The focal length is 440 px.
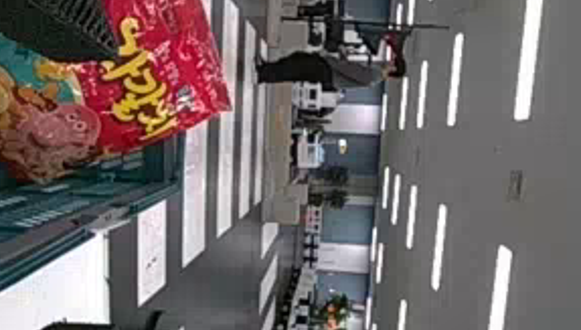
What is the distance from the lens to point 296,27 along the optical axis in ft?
21.66

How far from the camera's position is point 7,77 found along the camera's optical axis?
33.3 centimetres

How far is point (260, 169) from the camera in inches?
247.07

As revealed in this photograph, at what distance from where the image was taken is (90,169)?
493 millimetres

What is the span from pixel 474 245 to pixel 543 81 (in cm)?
202.8

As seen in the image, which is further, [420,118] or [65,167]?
[420,118]

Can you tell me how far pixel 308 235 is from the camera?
549.68 inches

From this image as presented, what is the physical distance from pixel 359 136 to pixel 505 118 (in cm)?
965.8

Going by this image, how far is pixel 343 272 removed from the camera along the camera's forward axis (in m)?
13.98

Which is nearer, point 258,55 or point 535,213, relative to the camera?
point 535,213

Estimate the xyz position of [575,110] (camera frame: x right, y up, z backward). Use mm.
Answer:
(1973, 376, -3071)

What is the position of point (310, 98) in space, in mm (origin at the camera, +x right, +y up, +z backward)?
(417, 1373, -9222)

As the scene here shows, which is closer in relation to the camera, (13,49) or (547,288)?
(13,49)

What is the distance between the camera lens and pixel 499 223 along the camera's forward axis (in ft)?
13.93

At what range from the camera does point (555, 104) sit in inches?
133.01

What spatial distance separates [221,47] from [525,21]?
268.4 centimetres

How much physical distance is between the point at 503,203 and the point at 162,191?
4368mm

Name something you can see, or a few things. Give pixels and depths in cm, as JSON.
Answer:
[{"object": "crate", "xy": [37, 264], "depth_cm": 24.7}, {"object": "red bag", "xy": [156, 61], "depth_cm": 39.2}]
